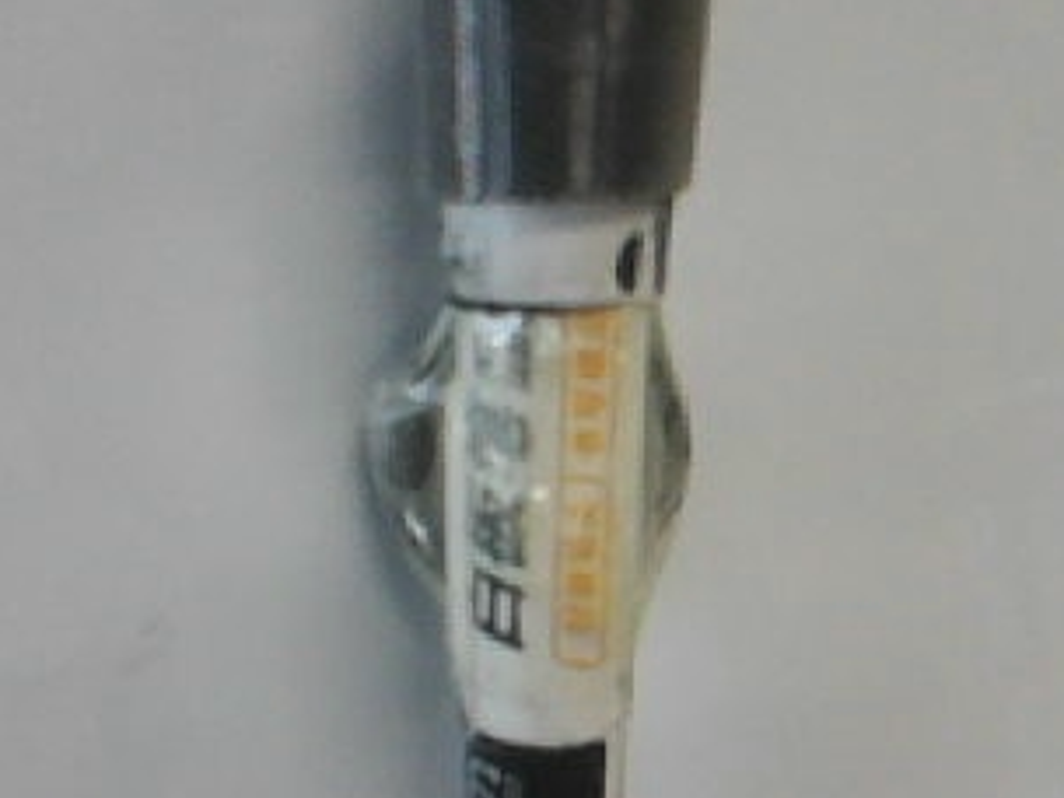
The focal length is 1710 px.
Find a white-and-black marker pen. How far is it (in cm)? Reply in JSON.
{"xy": [530, 453], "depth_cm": 14.1}
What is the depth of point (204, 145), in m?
0.152
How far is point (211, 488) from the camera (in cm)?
16.6
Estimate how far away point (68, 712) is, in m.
0.175
